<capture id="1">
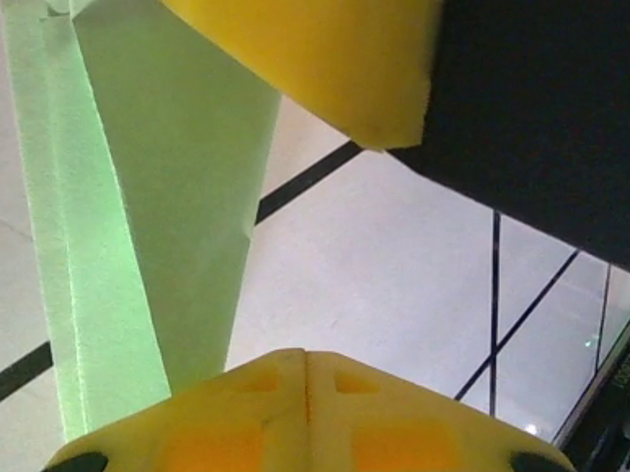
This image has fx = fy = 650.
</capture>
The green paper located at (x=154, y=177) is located 0.037 m from the end effector's fingertips.
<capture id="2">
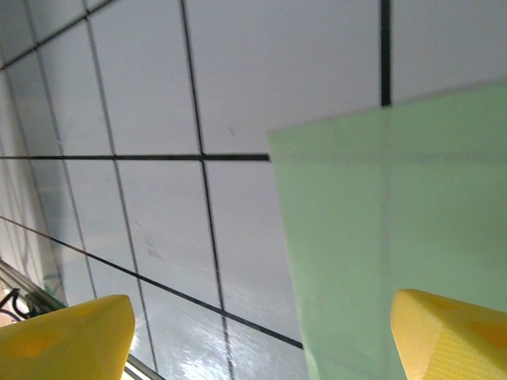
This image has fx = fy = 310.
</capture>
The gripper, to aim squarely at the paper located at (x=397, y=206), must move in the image up.
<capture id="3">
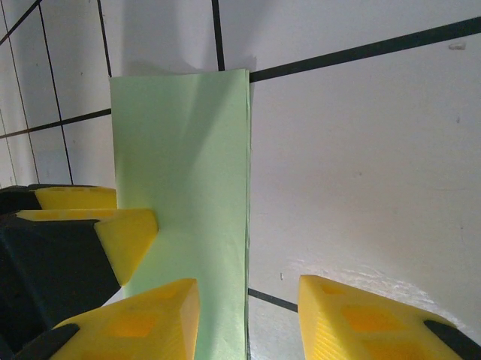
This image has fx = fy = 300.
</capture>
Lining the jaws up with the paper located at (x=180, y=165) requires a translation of 0.035 m left and 0.008 m up.
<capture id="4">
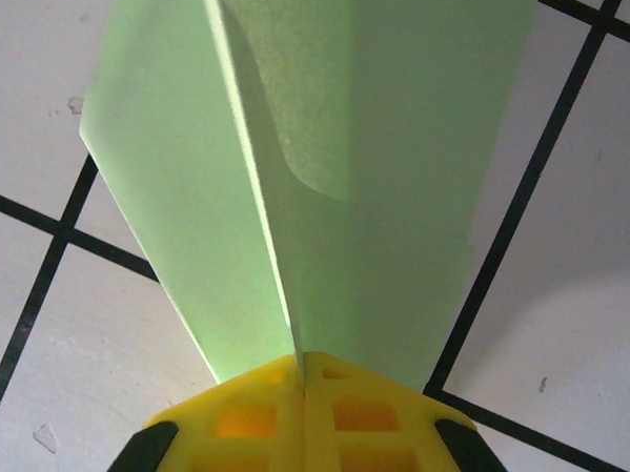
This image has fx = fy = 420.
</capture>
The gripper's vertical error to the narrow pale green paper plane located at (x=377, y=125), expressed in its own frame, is 0.049 m up.
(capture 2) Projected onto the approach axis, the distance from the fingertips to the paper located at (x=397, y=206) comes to 0.035 m.
